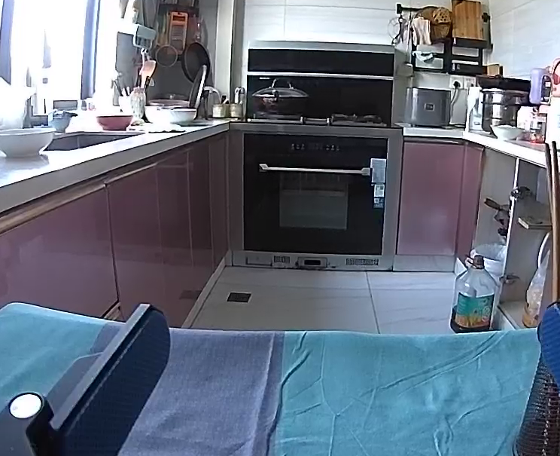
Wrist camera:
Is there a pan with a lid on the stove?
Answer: Yes, a lidded pan is sitting on the stove.
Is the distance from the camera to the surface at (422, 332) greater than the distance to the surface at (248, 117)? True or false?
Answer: False.
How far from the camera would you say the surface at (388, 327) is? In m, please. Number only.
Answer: 1.86
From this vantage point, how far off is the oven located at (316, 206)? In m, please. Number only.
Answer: 2.38
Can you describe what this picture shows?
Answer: It shows a kitchen with glossy purplish-pink cabinets, light countertops and a black built-in oven below a stove, seen from behind a surface covered with a teal and greyish-purple cloth.
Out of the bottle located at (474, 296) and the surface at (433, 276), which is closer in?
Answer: bottle located at (474, 296)
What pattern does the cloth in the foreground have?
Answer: Wide colour-block stripes
